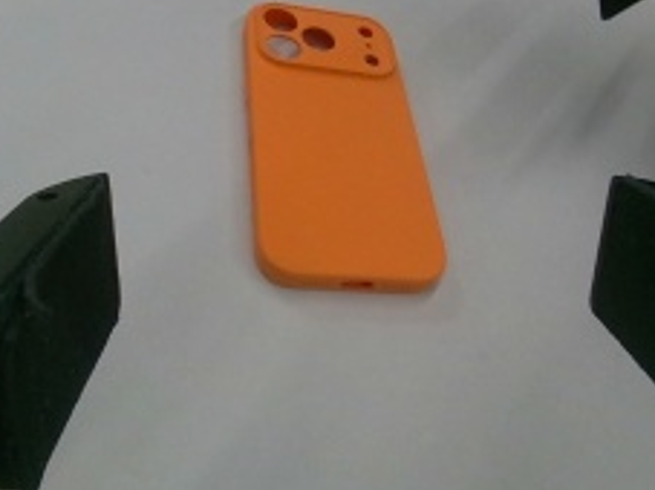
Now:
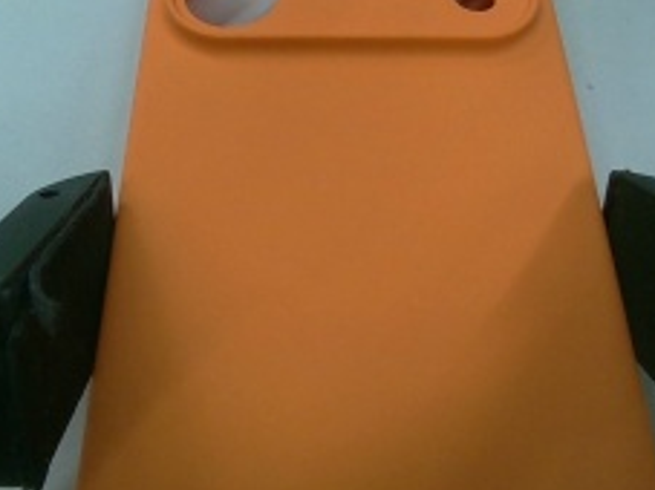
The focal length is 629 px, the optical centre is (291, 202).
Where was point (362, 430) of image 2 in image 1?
[343, 182]
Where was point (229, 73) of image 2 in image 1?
[286, 75]
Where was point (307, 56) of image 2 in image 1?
[314, 73]
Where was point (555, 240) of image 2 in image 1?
[400, 140]
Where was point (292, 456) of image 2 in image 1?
[322, 187]
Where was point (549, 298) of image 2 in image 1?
[399, 155]
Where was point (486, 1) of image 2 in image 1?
[375, 63]
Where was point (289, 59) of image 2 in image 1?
[308, 73]
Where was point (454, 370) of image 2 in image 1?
[370, 170]
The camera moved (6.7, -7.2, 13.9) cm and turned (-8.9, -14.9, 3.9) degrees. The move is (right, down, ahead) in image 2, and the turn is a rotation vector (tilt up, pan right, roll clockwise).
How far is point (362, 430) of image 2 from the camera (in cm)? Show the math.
Same point in image 1: (343, 182)
Lens distortion: small
Corrected for the turn = (343, 182) rotated by (8.9, 14.9, -3.9) degrees = (513, 69)
Shift in y = 69 - 430 = -361 px
Pixels from centre = 69 - 202 = -133 px
Depth = (focal length * move down - pixels from centre * move ahead) / shift = (629 * (-7.2) - (-133) * 13.9) / (-361) = (-4528.8 - (-1848.7)) / (-361) = -2680.1 / (-361) = 7.4 cm
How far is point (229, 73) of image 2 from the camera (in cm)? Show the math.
Same point in image 1: (286, 75)
Lens distortion: small
Corrected for the turn = (286, 75) rotated by (8.9, 14.9, -3.9) degrees = (444, -42)
Shift in x = 444 - 229 = 215 px
Pixels from centre = 444 - 291 = 153 px
Depth = (focal length * move right - pixels from centre * move ahead) / shift = (629 * 6.7 - 153 * 13.9) / 215 = (4214.3 - 2126.7) / 215 = 2087.6 / 215 = 9.7 cm
